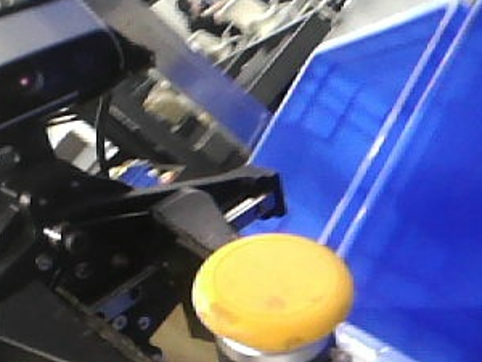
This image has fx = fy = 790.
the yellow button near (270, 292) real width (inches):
1.5
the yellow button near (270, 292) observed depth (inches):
7.3
